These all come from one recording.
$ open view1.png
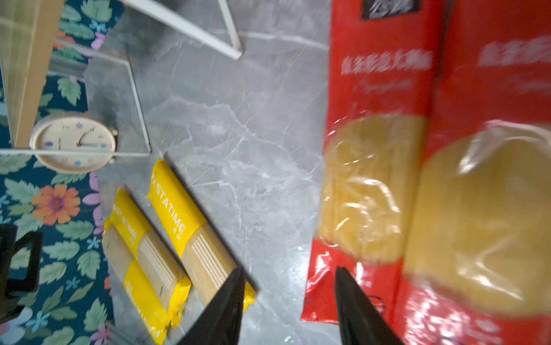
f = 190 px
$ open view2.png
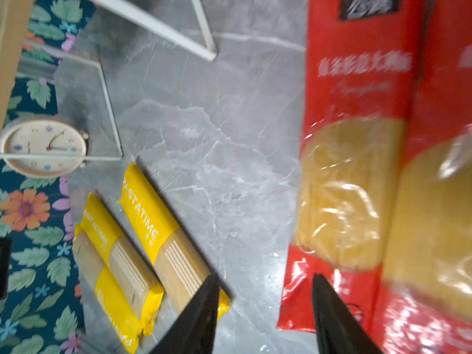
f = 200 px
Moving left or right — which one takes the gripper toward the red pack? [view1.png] Right.
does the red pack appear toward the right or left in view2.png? Right.
